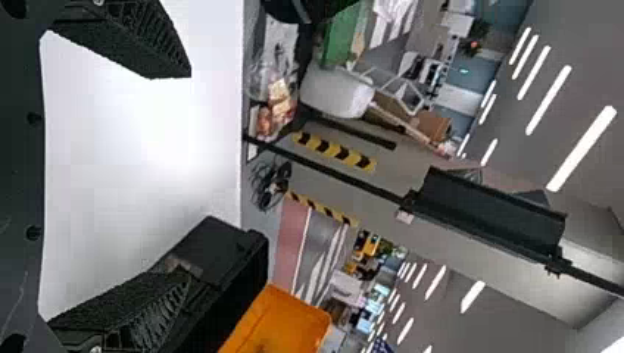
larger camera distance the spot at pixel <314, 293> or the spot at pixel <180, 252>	spot at pixel <314, 293>
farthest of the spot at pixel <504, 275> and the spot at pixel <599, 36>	spot at pixel <599, 36>
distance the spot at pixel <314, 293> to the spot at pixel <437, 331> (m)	2.7
